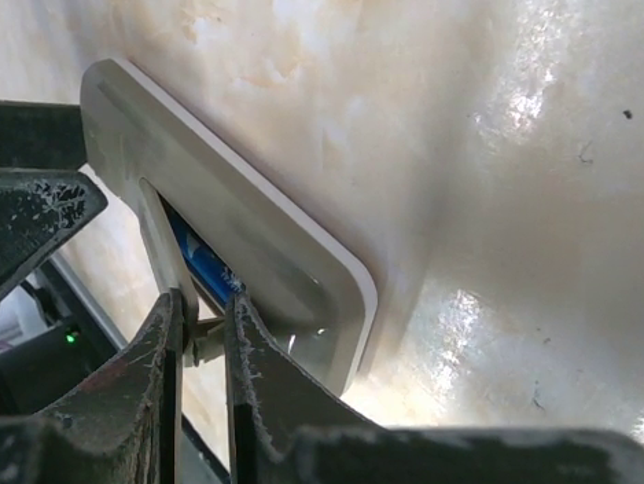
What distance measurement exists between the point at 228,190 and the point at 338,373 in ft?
0.17

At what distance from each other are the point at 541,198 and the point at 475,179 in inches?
0.48

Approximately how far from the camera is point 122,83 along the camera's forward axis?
0.18 meters

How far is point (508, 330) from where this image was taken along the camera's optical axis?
0.12 metres

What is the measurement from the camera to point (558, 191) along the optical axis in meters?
0.10

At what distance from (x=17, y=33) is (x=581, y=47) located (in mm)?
285

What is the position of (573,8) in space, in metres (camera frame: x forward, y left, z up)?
(0.087, -0.034, 0.032)

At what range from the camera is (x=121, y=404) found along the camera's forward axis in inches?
3.03

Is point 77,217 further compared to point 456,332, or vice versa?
point 77,217

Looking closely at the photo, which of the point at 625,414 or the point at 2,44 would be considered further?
the point at 2,44

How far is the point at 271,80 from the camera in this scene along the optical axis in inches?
5.61

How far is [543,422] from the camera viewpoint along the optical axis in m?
0.12

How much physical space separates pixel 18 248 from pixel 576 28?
141 mm

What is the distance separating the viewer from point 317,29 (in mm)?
124

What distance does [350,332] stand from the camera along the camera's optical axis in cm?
13.9

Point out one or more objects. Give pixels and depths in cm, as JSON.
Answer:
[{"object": "blue battery", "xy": [203, 270], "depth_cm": 15.1}, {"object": "remote", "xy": [246, 217], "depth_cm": 14.5}]

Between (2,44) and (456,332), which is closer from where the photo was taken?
(456,332)

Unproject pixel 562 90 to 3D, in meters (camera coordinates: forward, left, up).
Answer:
(0.093, -0.035, 0.022)
